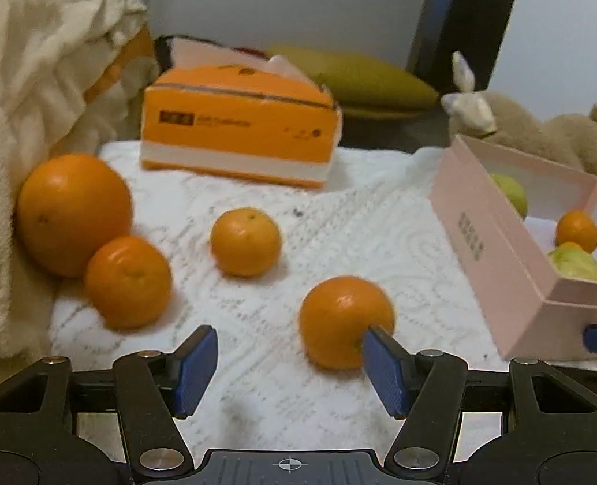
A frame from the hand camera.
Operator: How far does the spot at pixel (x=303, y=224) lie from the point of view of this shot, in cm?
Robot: Relative to the camera, the spot at pixel (x=303, y=224) sits at a depth of 30.8 centimetres.
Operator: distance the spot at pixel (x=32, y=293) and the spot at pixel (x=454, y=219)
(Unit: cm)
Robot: The actual distance between the spot at pixel (x=32, y=293) and the spot at pixel (x=454, y=219) is close to 30.5 centimetres.
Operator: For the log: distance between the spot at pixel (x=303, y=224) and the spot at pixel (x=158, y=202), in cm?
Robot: The direct distance between the spot at pixel (x=303, y=224) and the spot at pixel (x=158, y=202) works out to 10.7 centimetres.
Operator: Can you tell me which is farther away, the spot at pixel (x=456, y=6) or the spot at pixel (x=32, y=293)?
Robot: Comparing the spot at pixel (x=32, y=293) and the spot at pixel (x=456, y=6), the more distant object is the spot at pixel (x=456, y=6).
